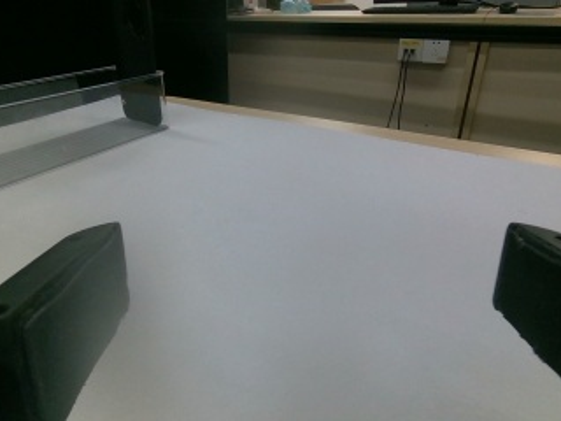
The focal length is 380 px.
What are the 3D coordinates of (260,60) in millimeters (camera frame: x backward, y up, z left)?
(-1738, 686, 93)

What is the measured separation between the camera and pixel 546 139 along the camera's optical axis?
137.4 cm

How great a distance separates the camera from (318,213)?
0.307m

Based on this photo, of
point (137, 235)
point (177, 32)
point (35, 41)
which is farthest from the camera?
point (177, 32)

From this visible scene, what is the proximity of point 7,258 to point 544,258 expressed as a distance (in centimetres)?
30.6

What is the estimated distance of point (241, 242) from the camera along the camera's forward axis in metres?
0.273

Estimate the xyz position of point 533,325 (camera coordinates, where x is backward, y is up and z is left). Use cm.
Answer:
(-8.1, -2.4, -5.4)

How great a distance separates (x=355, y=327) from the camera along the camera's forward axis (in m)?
0.203

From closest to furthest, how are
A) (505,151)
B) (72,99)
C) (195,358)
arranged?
(195,358)
(72,99)
(505,151)

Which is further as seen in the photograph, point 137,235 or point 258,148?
point 258,148

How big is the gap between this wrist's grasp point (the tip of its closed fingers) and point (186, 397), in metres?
0.106

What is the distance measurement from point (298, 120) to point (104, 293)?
0.523 meters

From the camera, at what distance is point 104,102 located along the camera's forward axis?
1.380 feet

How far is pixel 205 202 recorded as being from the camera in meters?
0.326

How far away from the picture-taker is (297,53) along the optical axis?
64.64 inches

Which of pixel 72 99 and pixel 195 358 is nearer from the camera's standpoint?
pixel 195 358

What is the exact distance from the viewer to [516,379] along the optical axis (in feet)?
0.569

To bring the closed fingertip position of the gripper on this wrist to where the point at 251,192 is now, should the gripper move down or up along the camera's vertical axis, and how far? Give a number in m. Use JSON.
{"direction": "up", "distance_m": 0.025}

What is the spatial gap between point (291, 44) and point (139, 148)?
1370 millimetres

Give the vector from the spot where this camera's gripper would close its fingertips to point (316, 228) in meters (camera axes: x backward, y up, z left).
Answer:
(-0.174, -0.005, -0.020)

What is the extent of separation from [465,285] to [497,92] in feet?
4.624

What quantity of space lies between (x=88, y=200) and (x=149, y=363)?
19.9 centimetres

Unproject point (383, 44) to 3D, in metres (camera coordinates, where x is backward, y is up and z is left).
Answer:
(-1.462, 0.636, -0.393)

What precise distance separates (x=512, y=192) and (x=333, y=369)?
0.817 feet

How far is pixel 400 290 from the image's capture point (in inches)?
8.92

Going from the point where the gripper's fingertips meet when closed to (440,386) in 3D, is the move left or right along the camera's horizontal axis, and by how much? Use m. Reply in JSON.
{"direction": "right", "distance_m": 0.065}

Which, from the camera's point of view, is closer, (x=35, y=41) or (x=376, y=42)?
(x=35, y=41)
